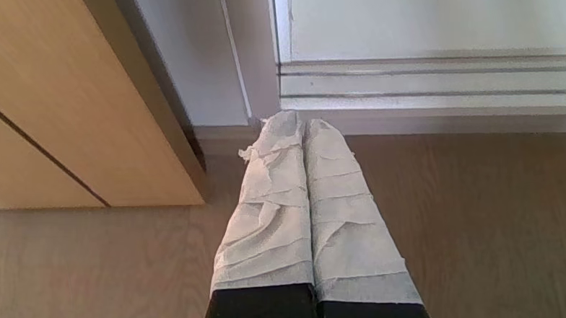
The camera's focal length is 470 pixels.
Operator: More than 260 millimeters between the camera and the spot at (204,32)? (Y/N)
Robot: Y
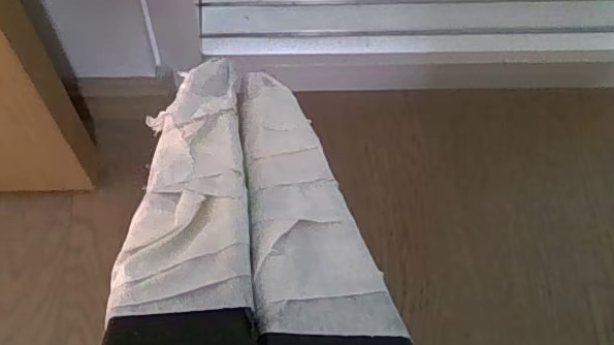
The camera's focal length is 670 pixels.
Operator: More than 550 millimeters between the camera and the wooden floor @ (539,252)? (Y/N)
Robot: Y
